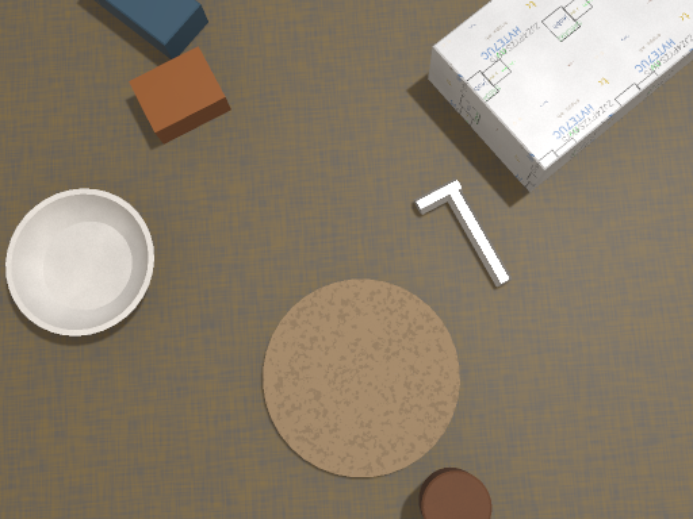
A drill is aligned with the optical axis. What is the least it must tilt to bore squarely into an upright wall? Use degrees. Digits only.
79
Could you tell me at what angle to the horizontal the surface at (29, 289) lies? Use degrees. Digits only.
47
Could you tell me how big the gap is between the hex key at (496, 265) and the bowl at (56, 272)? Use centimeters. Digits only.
13.7
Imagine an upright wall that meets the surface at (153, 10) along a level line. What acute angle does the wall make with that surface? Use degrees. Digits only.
90
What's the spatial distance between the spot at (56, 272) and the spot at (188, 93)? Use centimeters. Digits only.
11.7
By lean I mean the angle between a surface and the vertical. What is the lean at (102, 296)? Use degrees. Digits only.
89
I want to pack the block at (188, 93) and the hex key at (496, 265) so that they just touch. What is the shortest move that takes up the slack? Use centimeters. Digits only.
11.2
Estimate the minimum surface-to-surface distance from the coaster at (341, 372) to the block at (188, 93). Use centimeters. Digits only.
11.1
